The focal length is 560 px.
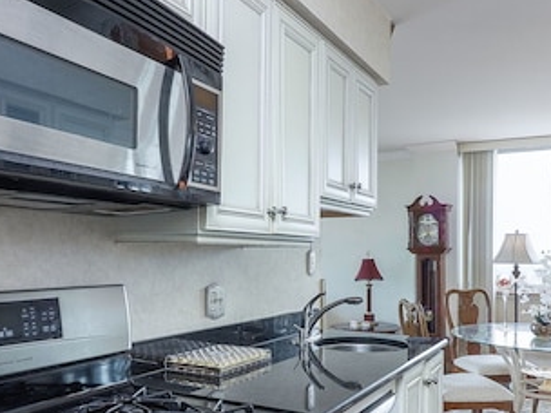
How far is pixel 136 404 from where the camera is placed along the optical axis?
124 centimetres

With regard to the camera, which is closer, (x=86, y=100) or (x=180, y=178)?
(x=86, y=100)

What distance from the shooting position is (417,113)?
4.49 m

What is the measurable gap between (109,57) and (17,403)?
77 cm

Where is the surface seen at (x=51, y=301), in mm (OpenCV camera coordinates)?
(-536, 233, 1336)

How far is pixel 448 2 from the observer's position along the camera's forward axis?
2600mm

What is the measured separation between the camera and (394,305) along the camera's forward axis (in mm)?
5757

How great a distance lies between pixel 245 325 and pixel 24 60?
4.54 ft

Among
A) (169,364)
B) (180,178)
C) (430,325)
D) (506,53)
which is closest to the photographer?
(180,178)

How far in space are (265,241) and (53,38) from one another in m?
0.92

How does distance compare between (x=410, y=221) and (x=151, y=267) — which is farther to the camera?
(x=410, y=221)

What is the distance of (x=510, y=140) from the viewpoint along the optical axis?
545 centimetres

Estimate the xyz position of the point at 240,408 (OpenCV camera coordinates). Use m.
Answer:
(-0.08, 0.46, 1.22)

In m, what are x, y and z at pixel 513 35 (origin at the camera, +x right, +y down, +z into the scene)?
(1.23, -0.86, 2.95)

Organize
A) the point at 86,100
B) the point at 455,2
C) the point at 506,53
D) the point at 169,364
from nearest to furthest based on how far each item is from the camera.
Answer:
the point at 86,100
the point at 169,364
the point at 455,2
the point at 506,53

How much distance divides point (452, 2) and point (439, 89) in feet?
4.30

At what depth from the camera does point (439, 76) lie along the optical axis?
360 cm

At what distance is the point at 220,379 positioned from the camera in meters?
1.51

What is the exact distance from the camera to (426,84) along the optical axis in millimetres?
3751

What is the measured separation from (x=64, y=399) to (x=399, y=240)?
491 centimetres

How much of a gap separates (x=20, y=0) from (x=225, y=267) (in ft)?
4.07

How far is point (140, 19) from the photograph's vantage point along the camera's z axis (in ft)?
4.00
